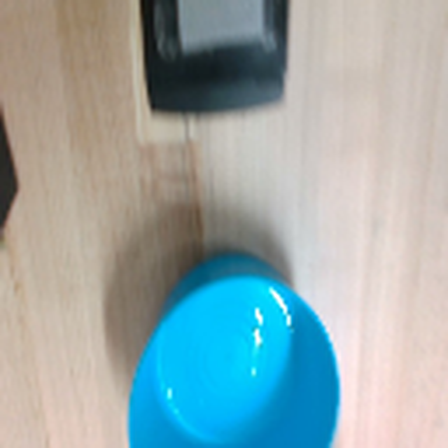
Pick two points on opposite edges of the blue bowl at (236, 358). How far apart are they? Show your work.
Physical size ≈ 10.8 cm
Edge pixels: (145, 351), (334, 351)
Apparent size = 334 − 145 = 189 px
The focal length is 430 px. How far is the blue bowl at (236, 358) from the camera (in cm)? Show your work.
Distance from the camera = focal length × physical size ÷ apparent size = 430 × 10.8 ÷ 189 = 24.6 cm
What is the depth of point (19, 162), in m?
0.226
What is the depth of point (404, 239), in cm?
26.4
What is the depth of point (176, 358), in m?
0.266
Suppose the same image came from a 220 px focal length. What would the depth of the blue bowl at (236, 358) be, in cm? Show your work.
Distance from the camera = focal length × physical size ÷ apparent size = 220 × 10.8 ÷ 189 = 12.6 cm
